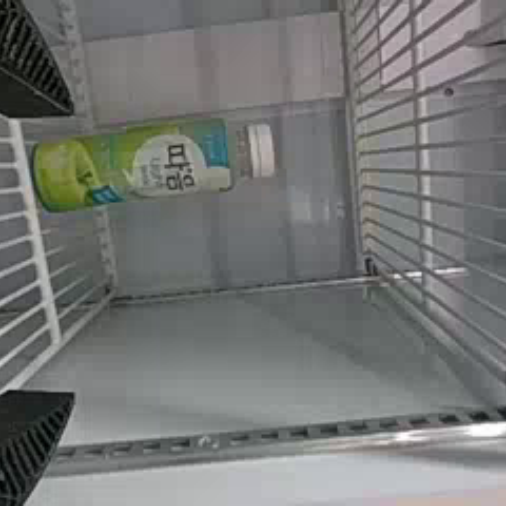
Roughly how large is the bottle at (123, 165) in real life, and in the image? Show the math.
Actual size ≈ 17.5 cm
Edge pixels: (35, 177), (273, 147)
Size in the image = √((273 − 35)² + (177 − 147)²) = 240 px
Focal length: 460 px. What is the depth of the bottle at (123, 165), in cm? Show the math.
Distance from the camera = focal length × actual size / size in the image = 460 × 17.5 / 240 = 33.5 cm
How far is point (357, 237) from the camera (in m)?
0.520
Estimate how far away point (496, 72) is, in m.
0.465
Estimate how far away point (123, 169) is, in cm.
33.0
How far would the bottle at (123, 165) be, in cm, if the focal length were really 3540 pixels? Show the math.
Distance from the camera = focal length × actual size / size in the image = 3540 × 17.5 / 240 = 258.1 cm
